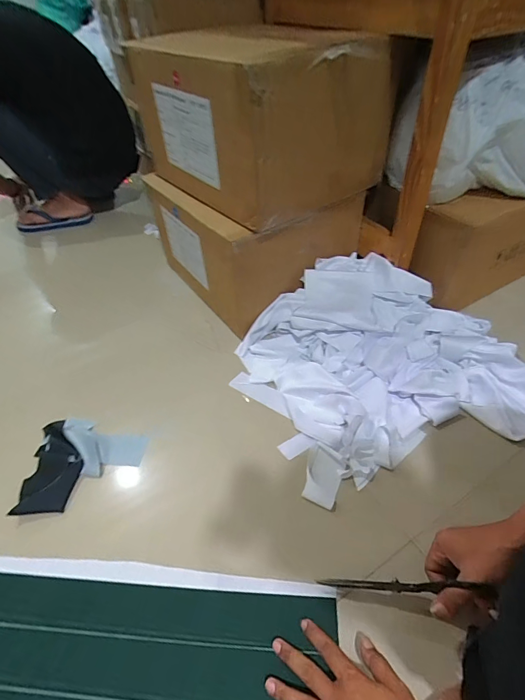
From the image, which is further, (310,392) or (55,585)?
(310,392)

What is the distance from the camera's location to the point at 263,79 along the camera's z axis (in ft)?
1.621

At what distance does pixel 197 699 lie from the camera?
0.440 metres

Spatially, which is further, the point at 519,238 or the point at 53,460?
the point at 519,238

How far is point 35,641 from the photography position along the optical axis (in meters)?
0.484

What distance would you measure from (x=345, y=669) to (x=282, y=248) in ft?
2.143

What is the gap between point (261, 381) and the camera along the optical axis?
2.518 ft

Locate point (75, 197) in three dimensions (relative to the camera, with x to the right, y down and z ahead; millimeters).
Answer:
(-608, -496, 1193)

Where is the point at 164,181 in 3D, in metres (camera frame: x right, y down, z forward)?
(-0.227, -0.390, 0.847)

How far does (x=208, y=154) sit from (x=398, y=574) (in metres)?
0.746

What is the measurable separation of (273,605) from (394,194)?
31.92 inches

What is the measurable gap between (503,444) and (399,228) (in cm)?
48.3

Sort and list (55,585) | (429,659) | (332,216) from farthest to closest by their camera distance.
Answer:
(332,216)
(55,585)
(429,659)

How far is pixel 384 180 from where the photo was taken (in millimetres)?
848

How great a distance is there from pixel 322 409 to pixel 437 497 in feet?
0.767

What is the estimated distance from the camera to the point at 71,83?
1071mm

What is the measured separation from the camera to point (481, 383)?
0.720 meters

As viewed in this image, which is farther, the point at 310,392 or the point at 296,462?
the point at 310,392

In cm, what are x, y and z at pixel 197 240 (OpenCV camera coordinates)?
(-14.2, -23.8, 79.8)

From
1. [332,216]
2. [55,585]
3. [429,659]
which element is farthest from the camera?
[332,216]

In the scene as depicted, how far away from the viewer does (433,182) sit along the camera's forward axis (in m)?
0.692

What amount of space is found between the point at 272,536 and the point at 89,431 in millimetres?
388

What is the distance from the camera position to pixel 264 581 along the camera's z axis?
0.519 metres
